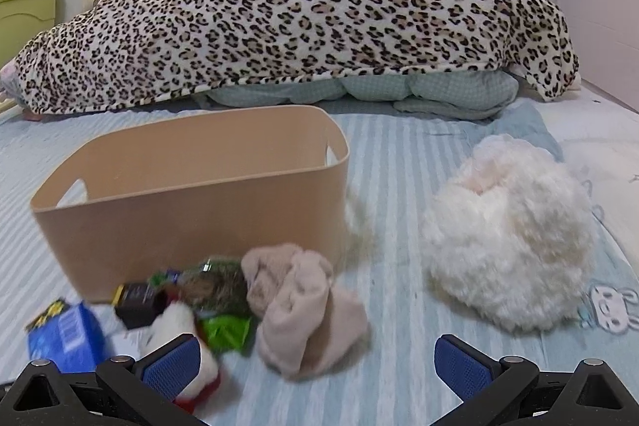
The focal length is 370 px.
With the fluffy white plush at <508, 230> in the right hand and the beige cloth at <314, 319> in the left, each pinched across its width, which hand has the larger gap between its fingers, right arm or left arm?
=> right arm
If you ran np.flipud on the photo, which side would the fluffy white plush appear on, right or left?
=> right
If the beige cloth at <314, 319> and the fluffy white plush were each laid flat in a case, which would need the longer case, the fluffy white plush or the beige cloth at <314, 319>?
=> the fluffy white plush
